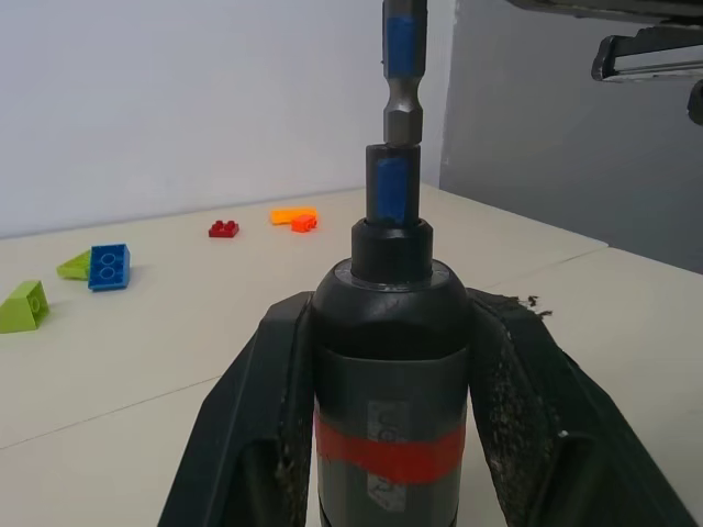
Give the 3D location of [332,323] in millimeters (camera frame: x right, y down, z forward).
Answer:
(-4, 11, 83)

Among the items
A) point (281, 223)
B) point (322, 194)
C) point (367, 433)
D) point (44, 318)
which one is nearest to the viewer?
point (367, 433)

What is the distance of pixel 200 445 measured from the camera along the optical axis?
0.203 feet

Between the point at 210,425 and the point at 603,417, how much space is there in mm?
58

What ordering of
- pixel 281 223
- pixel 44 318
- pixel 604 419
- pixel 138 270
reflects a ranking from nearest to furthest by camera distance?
pixel 604 419 < pixel 44 318 < pixel 138 270 < pixel 281 223

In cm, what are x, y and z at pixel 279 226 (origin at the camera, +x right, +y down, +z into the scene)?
(-9.7, -5.3, 58.5)

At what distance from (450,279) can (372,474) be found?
0.042 meters

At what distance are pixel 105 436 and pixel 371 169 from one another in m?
0.244

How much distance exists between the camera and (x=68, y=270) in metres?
0.418

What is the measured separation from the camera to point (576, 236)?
1.926ft

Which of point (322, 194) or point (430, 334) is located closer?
point (430, 334)

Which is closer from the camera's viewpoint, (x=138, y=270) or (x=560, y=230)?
(x=138, y=270)

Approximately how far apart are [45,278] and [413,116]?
1.543 feet

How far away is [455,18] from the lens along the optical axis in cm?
76.8

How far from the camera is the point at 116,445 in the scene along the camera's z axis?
236 millimetres

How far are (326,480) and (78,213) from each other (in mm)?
595

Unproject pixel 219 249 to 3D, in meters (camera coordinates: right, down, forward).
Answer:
(-0.154, -0.019, 0.506)

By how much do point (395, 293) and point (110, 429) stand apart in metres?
0.238

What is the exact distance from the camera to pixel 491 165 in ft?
2.504

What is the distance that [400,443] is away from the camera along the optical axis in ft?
0.274

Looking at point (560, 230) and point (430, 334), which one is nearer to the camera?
point (430, 334)

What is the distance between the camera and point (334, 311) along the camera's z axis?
83mm

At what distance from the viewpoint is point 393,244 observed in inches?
3.19
